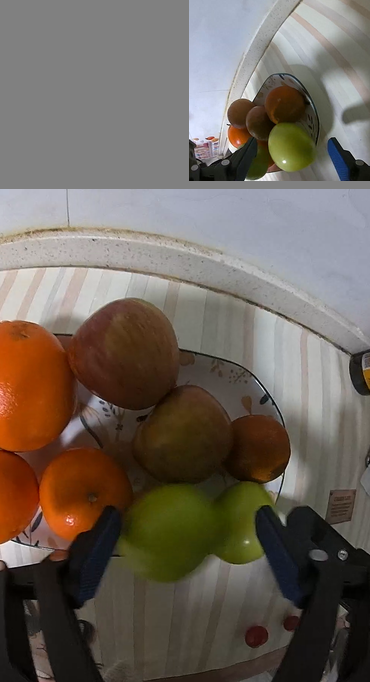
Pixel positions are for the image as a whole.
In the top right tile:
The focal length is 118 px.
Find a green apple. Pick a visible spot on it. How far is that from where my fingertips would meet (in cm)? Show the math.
Where the fingertips would meet: at (292, 140), depth ~ 12.9 cm
Green apple: at (292, 147), depth ~ 12.6 cm
Forward = object depth - fingertip depth = 12.6 - 12.9 = -0.3 cm
Right of the fingertips ~ -0.1 cm
Down from the fingertips ~ 0.7 cm
Total distance = sqrt(forward**2 + right**2 + down**2) = sqrt((-0.3)**2 + (-0.1)**2 + 0.7**2) = 0.8 cm
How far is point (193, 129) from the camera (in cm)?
40.5
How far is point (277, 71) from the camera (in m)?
0.235
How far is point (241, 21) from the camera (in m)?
0.172
